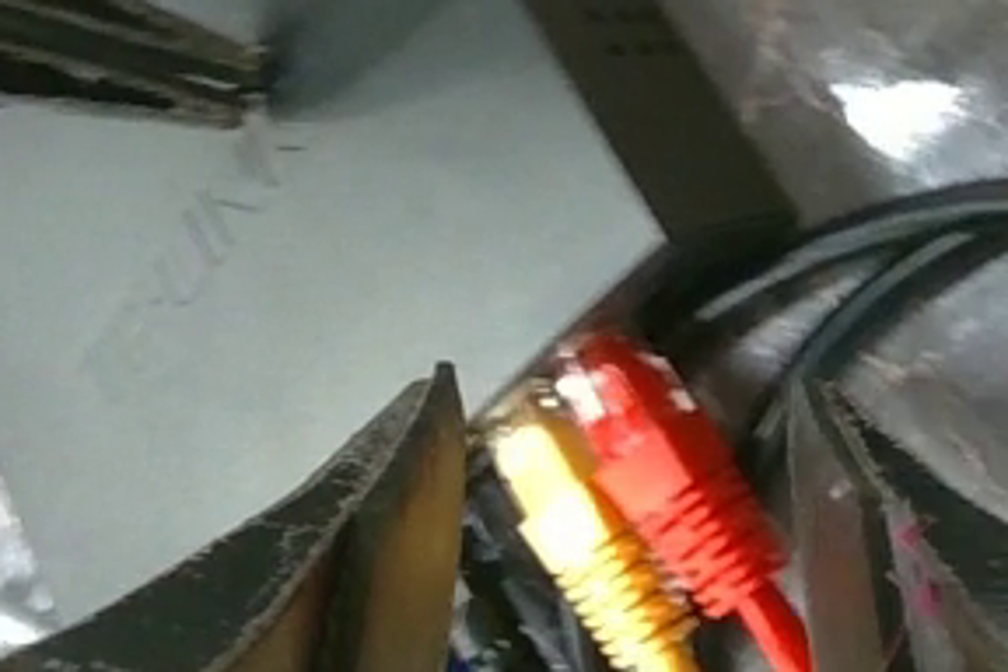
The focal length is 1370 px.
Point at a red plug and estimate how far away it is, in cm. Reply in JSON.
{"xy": [670, 477], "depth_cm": 15.9}
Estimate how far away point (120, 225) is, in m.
0.214
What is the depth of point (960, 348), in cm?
15.1
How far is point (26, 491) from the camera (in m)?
0.244
